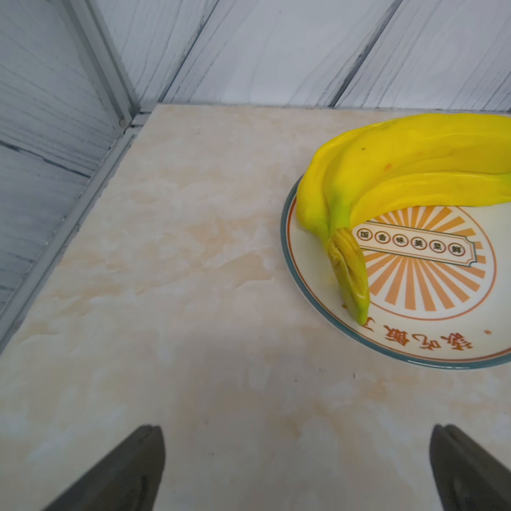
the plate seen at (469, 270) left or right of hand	right
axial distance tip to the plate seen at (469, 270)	11.9 cm
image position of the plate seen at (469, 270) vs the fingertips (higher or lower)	higher
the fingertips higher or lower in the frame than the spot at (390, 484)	higher
